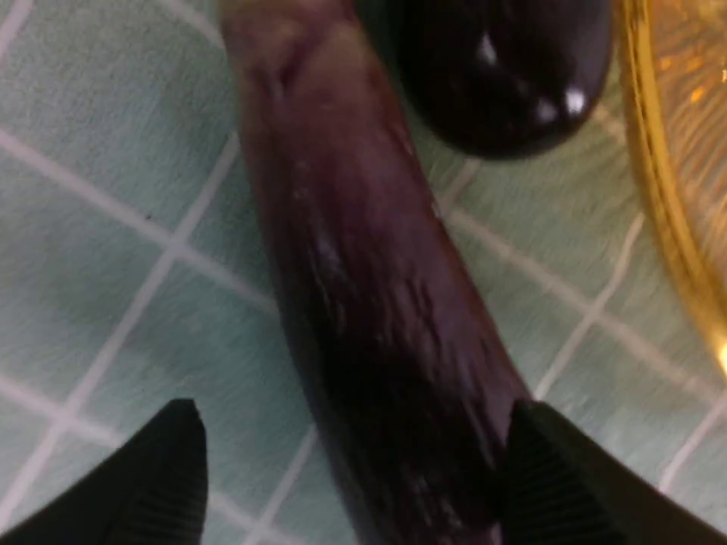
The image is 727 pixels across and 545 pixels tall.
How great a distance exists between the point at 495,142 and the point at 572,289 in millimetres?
54

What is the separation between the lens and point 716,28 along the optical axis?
17.8 centimetres

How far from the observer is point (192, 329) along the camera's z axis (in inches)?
5.59

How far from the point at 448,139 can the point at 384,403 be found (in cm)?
5.4

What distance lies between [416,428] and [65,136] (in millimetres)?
88

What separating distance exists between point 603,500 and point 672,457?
11.2cm

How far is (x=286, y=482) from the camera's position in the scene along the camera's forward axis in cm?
14.9

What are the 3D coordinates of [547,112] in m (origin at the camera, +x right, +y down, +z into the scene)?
(0.034, -0.029, 0.127)

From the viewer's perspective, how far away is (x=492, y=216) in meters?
0.16

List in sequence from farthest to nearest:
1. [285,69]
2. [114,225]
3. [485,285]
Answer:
[485,285]
[114,225]
[285,69]

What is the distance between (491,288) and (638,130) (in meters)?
0.05

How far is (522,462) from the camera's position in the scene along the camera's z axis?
0.350 ft

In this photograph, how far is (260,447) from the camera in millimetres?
147

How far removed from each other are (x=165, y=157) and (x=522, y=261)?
8.5cm

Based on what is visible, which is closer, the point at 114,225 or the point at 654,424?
the point at 114,225

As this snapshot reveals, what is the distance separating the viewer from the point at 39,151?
0.13 m

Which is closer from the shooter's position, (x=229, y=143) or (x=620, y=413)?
(x=229, y=143)

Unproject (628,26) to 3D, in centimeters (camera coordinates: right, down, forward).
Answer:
(6.2, -5.8, 16.4)

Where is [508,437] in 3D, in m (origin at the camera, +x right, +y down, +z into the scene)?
(0.024, 0.027, 0.114)

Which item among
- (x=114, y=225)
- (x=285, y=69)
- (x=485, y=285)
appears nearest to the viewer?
(x=285, y=69)

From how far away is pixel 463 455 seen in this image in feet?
0.38

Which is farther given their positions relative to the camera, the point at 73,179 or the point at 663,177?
the point at 663,177

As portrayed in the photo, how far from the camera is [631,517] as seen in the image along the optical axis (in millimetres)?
80
